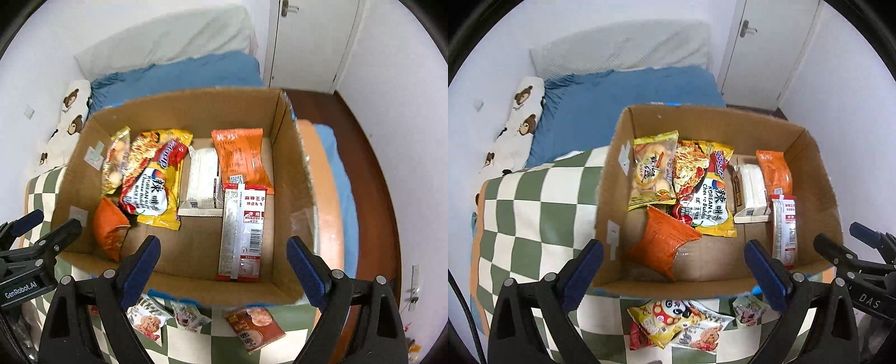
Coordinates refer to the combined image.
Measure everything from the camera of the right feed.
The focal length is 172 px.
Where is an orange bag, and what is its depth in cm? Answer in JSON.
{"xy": [664, 247], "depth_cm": 21.1}
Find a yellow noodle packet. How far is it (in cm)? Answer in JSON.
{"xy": [711, 195], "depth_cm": 25.1}
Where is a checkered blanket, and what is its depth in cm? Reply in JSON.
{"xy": [532, 195], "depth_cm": 23.9}
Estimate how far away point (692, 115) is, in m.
0.248
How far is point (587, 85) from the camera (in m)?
0.971
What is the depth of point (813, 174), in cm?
23.3
